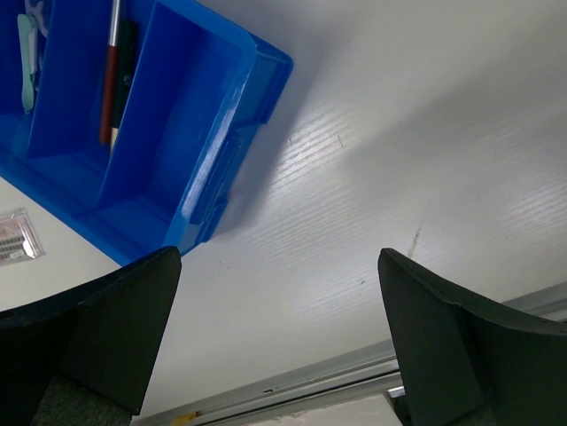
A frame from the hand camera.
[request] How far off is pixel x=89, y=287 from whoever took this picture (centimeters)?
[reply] Roughly 9.8 centimeters.
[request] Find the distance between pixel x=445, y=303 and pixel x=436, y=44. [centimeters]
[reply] Roughly 21.3 centimeters.
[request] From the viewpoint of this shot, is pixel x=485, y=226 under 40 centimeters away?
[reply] Yes.
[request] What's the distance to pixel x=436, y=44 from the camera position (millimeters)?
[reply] Roughly 236 millimeters.
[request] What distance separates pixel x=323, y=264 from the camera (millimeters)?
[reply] Roughly 311 millimeters.
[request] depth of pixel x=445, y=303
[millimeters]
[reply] Roughly 84 millimeters.
